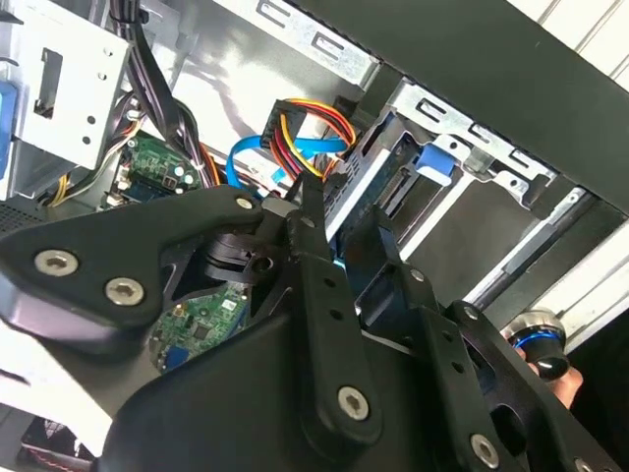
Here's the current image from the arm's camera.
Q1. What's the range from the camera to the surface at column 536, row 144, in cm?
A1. 15.3

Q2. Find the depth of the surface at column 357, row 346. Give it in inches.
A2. 2.9

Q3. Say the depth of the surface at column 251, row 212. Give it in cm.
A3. 10.7

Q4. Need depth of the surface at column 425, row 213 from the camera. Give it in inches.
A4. 7.6

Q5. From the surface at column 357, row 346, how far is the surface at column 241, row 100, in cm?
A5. 28.2

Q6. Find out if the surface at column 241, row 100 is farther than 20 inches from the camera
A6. no

